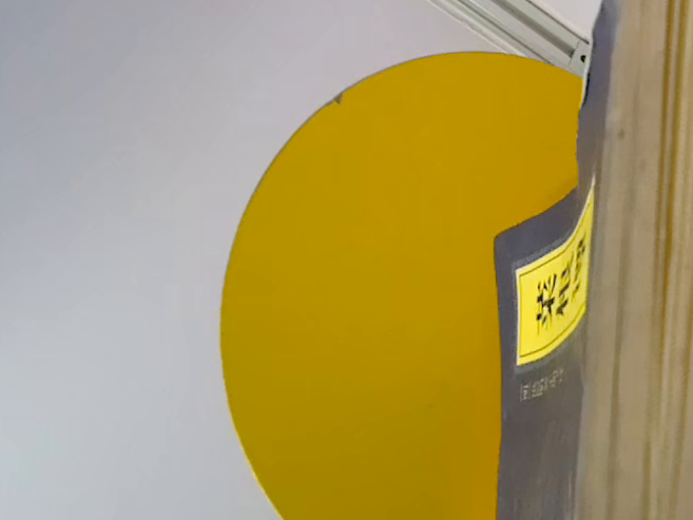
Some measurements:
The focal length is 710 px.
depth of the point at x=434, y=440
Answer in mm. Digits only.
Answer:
257
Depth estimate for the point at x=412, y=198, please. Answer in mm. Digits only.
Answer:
273
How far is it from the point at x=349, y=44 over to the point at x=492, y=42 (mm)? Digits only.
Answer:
120
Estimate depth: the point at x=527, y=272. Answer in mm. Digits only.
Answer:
224
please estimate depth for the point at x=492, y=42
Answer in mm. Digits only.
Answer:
626
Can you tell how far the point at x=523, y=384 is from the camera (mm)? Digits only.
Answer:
216
